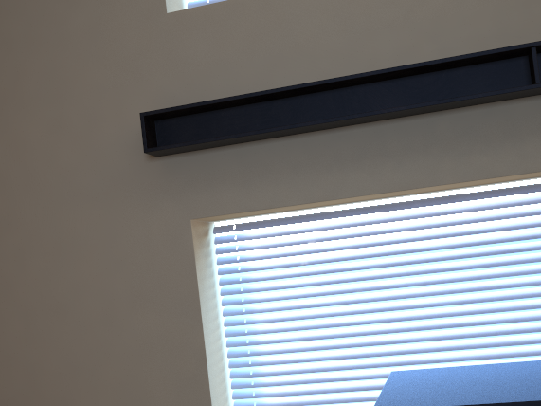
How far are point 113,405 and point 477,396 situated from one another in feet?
8.11

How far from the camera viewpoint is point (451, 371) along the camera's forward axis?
3.32 metres

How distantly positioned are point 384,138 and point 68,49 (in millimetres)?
1844

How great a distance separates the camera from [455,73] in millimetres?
4271

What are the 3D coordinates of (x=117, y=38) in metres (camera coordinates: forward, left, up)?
(4.69, 0.86, 0.92)

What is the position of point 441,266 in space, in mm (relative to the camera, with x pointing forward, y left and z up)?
(4617, -912, -342)

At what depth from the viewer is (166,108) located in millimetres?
4384

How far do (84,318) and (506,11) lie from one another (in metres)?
2.71

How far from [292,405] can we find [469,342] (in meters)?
1.02

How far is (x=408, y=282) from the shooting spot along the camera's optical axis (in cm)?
464

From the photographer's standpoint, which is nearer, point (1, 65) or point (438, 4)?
point (438, 4)

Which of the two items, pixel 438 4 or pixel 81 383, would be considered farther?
pixel 81 383

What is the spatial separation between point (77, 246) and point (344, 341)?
62.6 inches

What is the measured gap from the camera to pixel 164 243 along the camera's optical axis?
4563mm

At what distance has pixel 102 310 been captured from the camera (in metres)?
4.62

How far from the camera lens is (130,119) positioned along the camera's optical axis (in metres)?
4.64

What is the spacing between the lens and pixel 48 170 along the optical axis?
4.73 m

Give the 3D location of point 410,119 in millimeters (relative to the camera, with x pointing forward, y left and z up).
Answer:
(4330, -697, 417)

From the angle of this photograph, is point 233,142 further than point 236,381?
No

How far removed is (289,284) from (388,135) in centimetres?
103

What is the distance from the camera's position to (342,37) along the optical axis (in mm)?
4425
